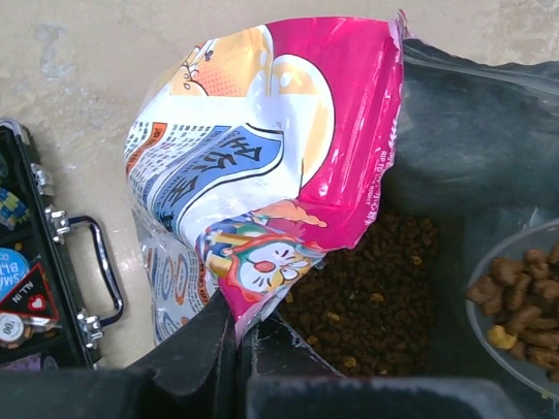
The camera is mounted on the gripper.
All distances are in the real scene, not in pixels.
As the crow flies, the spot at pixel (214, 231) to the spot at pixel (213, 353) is 3.7 cm.
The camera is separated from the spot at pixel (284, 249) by 10.8 cm.
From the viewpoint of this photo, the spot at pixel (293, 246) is 10.8 cm away.
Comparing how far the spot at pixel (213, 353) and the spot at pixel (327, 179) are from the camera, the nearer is the spot at pixel (213, 353).
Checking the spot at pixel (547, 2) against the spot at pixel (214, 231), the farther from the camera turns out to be the spot at pixel (547, 2).
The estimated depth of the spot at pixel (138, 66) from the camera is 42.9 cm.
